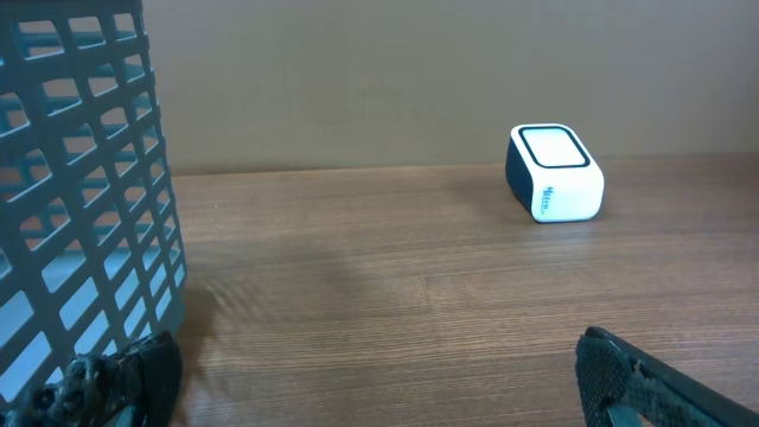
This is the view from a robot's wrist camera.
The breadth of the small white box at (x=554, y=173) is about 12.1 cm.
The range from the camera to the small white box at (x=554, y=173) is 45.2 cm.
